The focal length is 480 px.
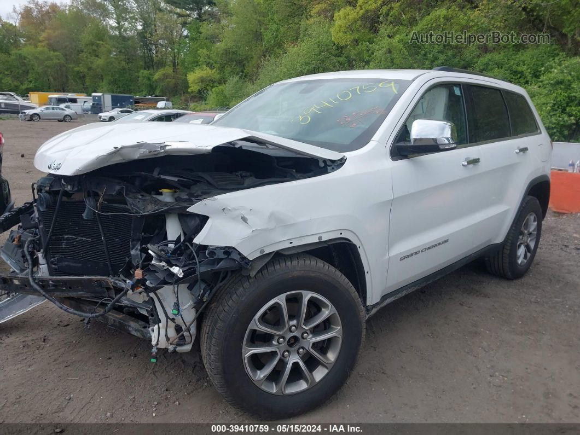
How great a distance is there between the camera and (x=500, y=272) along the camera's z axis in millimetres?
4828

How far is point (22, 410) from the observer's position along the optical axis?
275 centimetres

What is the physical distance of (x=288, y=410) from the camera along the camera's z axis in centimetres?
267

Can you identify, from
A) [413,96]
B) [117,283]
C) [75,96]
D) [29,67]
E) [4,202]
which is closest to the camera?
[117,283]

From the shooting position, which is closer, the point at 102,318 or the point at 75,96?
the point at 102,318

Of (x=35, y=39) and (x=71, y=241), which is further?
(x=35, y=39)

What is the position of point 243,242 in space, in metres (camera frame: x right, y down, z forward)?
(-0.23, 0.12, 2.34)

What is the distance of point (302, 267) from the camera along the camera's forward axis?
262 cm

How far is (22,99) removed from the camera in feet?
181

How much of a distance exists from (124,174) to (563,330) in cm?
360

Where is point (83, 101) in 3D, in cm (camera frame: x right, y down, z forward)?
(-2212, -1245, 5153)

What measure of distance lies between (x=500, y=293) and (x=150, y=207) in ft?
11.8

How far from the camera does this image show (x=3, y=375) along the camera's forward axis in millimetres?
3076

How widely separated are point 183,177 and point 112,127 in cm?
76

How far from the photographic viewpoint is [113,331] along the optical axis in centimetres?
365

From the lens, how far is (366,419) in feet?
9.07

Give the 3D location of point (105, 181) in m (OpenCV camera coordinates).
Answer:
(-0.98, -0.19, 2.54)

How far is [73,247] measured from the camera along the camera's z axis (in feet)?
9.19

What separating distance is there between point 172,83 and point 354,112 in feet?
216

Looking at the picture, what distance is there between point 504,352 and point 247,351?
82.9 inches

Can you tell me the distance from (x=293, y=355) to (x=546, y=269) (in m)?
3.86

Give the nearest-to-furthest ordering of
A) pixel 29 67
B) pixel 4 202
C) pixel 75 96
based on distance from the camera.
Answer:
pixel 4 202 → pixel 75 96 → pixel 29 67

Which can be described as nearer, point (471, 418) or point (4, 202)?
point (471, 418)
